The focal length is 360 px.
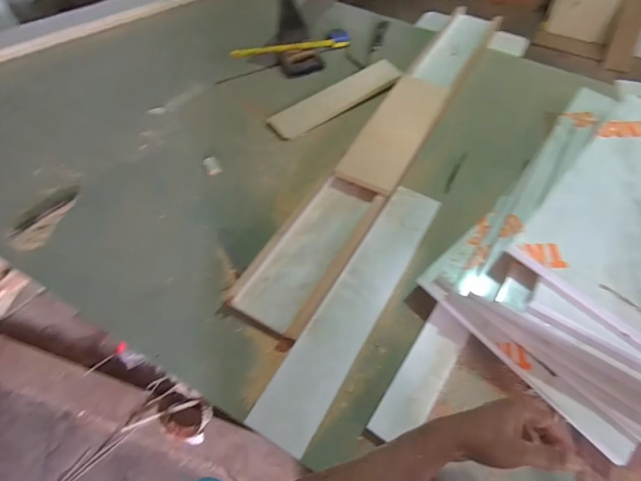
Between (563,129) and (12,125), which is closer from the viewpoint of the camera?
(563,129)

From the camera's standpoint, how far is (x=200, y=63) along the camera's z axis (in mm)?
1501

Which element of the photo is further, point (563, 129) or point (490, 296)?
point (563, 129)

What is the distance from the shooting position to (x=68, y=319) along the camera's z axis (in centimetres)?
164.2

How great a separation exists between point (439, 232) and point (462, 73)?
60.5cm

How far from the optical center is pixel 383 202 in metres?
0.77

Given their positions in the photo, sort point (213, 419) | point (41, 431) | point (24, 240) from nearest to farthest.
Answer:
1. point (24, 240)
2. point (213, 419)
3. point (41, 431)

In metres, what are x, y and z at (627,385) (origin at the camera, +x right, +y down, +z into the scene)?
(0.444, 0.211, 0.486)

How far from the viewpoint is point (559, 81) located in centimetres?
109.2

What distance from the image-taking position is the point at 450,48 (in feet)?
3.57

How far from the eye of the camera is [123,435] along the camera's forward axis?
1394 millimetres

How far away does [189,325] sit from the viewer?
69.9 centimetres

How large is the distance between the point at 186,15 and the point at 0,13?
745 millimetres

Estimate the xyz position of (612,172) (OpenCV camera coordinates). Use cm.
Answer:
(52.6, -12.3, 60.6)

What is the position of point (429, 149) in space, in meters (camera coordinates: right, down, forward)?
(0.299, -0.247, 0.963)

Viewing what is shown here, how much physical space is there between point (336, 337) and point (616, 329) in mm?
422

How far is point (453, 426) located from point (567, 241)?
14.23 inches

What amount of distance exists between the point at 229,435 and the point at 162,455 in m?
0.24

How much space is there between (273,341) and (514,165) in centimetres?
66.3

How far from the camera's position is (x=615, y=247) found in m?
0.52

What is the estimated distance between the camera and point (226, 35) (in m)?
1.48

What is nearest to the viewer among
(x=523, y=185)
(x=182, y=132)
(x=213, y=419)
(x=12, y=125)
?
(x=523, y=185)

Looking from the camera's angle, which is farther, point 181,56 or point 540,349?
point 181,56
